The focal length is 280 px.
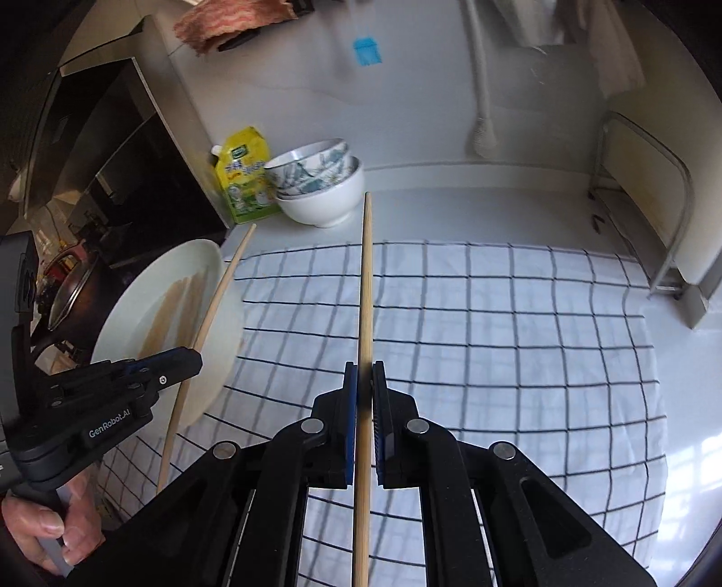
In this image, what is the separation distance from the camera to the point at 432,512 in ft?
0.15

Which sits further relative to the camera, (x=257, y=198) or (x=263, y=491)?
(x=257, y=198)

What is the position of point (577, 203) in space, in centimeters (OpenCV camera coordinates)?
(34.1, -16.6, 31.9)

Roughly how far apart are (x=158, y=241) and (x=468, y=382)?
74.3 centimetres

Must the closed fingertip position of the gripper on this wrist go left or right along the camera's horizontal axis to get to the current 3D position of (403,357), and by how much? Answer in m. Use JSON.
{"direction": "right", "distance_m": 0.036}

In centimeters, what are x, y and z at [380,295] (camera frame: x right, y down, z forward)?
(1.9, -1.4, 30.3)

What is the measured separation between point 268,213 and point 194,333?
281mm

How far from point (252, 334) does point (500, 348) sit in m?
0.28

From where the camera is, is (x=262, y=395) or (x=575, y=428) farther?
(x=262, y=395)

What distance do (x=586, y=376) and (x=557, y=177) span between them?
0.33 m

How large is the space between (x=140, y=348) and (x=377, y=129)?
0.50 meters

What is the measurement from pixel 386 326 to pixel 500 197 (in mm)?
282

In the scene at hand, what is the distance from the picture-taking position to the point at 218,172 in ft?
1.45

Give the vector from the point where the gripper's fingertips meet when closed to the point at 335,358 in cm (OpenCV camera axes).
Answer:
(-2.8, 1.3, 14.0)

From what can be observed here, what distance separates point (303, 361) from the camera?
276mm

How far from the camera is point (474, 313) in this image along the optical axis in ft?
0.86

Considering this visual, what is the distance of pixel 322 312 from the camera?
0.31 meters

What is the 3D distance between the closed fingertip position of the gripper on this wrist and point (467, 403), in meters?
0.13

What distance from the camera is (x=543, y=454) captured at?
16.4 cm

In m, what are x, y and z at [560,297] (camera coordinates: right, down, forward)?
(0.207, -0.011, 0.238)

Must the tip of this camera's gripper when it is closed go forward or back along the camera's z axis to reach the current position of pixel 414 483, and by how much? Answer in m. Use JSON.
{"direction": "back", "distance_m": 0.063}

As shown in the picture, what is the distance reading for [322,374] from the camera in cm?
26.1

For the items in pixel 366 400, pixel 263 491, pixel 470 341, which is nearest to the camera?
pixel 263 491

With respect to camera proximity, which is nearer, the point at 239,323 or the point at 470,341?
the point at 470,341

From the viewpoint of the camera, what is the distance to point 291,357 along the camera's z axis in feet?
0.93

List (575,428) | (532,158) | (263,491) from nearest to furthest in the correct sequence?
(263,491)
(575,428)
(532,158)

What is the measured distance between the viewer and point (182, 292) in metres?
0.37
